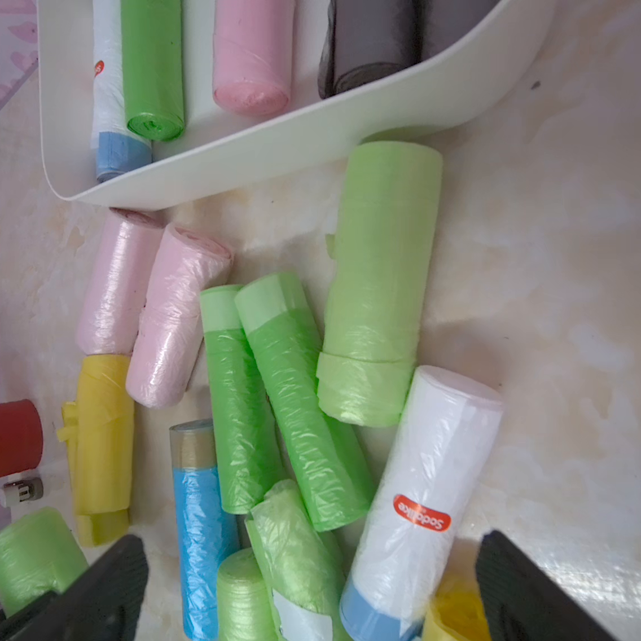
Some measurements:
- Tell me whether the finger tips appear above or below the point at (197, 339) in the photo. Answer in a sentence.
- In the photo, the finger tips are below the point at (197, 339).
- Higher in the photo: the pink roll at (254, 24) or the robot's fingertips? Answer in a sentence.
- The pink roll at (254, 24) is higher in the photo.
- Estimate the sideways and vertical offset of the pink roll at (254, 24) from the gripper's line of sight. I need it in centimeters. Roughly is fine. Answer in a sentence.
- For the TCP to aim directly at the pink roll at (254, 24), the required in-plane correction is 3 cm to the left and 14 cm up.
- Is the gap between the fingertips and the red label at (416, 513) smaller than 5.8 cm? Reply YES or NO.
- NO
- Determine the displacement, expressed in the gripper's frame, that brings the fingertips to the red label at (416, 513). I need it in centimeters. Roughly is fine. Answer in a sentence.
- The fingertips will meet the red label at (416, 513) after a gripper-frame move of 5 cm to the right, 7 cm down and 7 cm forward.
